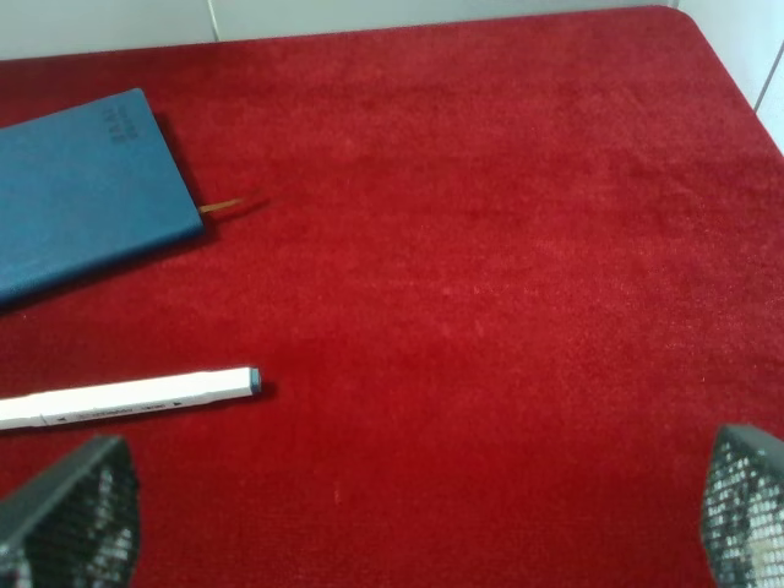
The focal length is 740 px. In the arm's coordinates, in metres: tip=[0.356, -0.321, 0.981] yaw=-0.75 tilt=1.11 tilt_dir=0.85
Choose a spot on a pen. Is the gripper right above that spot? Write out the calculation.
Pen: at (129, 397)
Going straight down, the gripper lands: below the picture
Offset right in the picture ≈ -0.158 m
Offset up in the picture ≈ 0.171 m
Picture right, in the arm's axes = (cos(yaw), sin(yaw)) = (cos(-0.75), sin(-0.75)) = (0.732, -0.682)
Picture up, in the arm's axes = (-sin(yaw), cos(yaw)) = (0.682, 0.732)
Move = offset right · picture right + offset up · picture up = -0.158 · (0.732, -0.682) + 0.171 · (0.682, 0.732) = (0.001, 0.233) m
Target = tip + move = (0.356, -0.321) + (0.001, 0.233) = (0.357, -0.088) m
Length of the move = √(0.001² + 0.233²) = 0.233 m
Lined up (within 0.02 m)? 0.233 ≥ 0.02, so no
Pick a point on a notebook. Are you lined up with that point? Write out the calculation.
Notebook: at (86, 197)
Going straight down, the gripper lands: below the picture
Offset right in the picture ≈ -0.220 m
Offset up in the picture ≈ 0.328 m
Picture right, in the arm's axes = (cos(yaw), sin(yaw)) = (cos(-0.75), sin(-0.75)) = (0.732, -0.682)
Picture up, in the arm's axes = (-sin(yaw), cos(yaw)) = (0.682, 0.732)
Move = offset right · picture right + offset up · picture up = -0.220 · (0.732, -0.682) + 0.328 · (0.682, 0.732) = (0.063, 0.390) m
Target = tip + move = (0.356, -0.321) + (0.063, 0.390) = (0.419, 0.069) m
Length of the move = √(0.063² + 0.390²) = 0.395 m
Lined up (within 0.02 m)? 0.395 ≥ 0.02, so no
